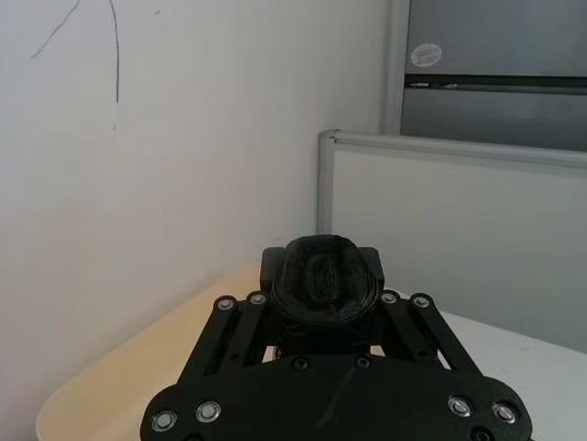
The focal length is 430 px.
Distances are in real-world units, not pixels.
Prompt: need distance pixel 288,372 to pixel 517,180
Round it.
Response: Around 61 centimeters.

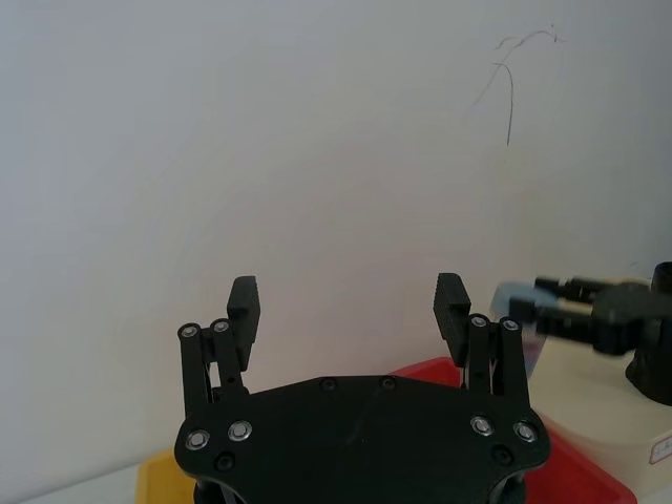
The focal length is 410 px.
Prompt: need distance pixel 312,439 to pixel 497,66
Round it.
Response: Around 54 centimeters.

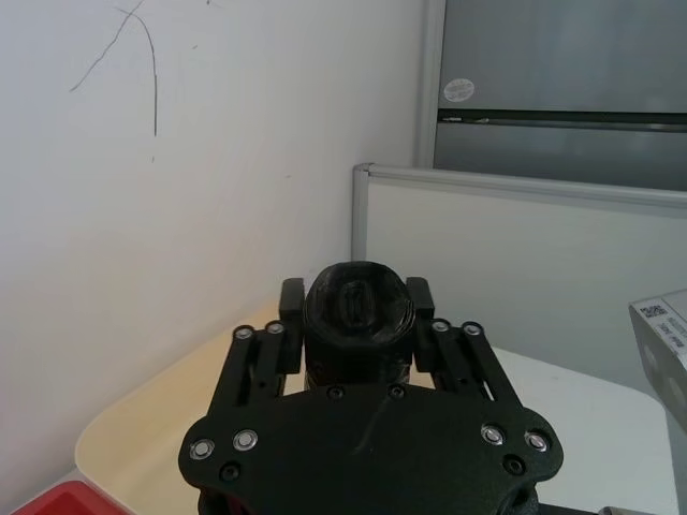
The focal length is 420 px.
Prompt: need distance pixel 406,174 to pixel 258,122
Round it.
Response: Around 29 centimeters.

